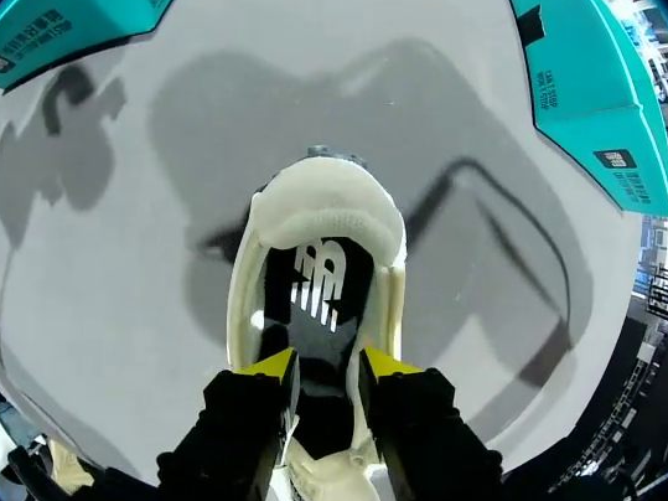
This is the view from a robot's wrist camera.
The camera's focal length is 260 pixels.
**Any idea how far the dark insole near <321, 285> is from point <513, 328>? In millimetres, please.**
236

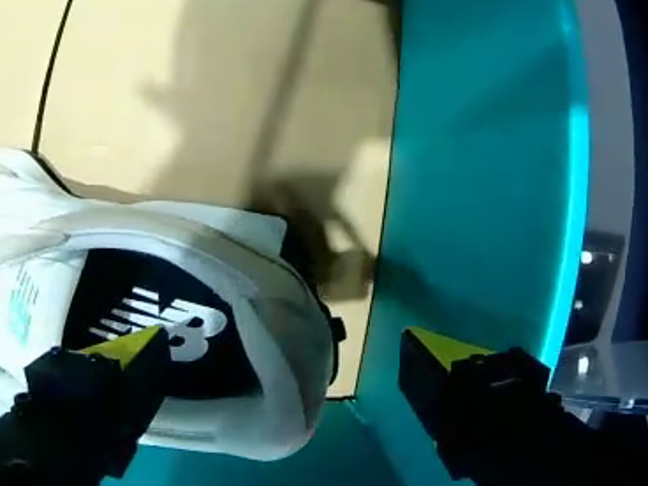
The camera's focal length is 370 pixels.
**Any idea how far point <310, 43> is from point <103, 34>? In millimetres, please.**
127

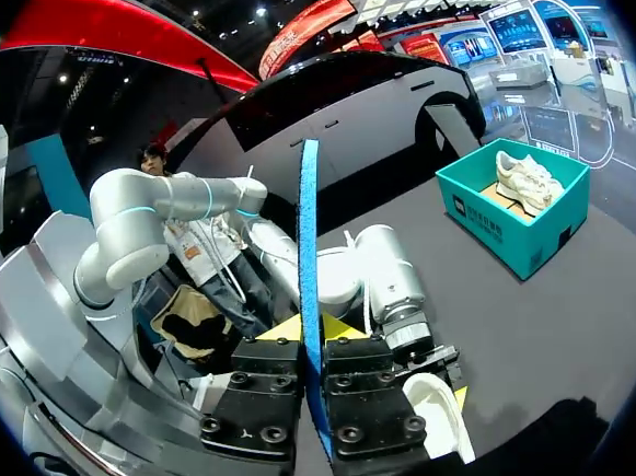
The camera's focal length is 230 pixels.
**Any idea how far point <165, 126> is from the shoe near <439, 410>? In millimetres, please.**
6270

